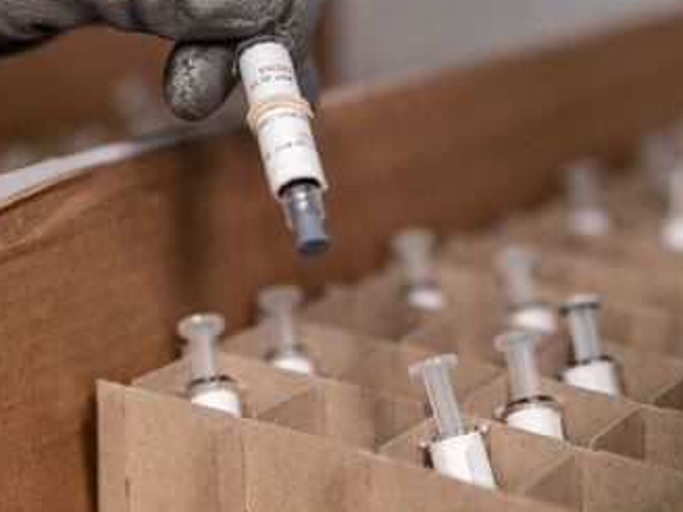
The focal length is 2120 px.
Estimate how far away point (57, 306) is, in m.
0.578
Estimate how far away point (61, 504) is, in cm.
58.4
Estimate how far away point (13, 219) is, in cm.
56.0
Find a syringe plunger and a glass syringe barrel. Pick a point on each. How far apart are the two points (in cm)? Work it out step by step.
Syringe plunger: pixel (440, 392), depth ≈ 54.3 cm
Glass syringe barrel: pixel (286, 140), depth ≈ 53.7 cm
Offset in the image plane ≈ 7.5 cm
Depth offset = 54.3 − 53.7 = 0.6 cm
Total distance = √(offset in the image plane² + depth offset²) = √(7.5² + 0.6²) = 7.5 cm
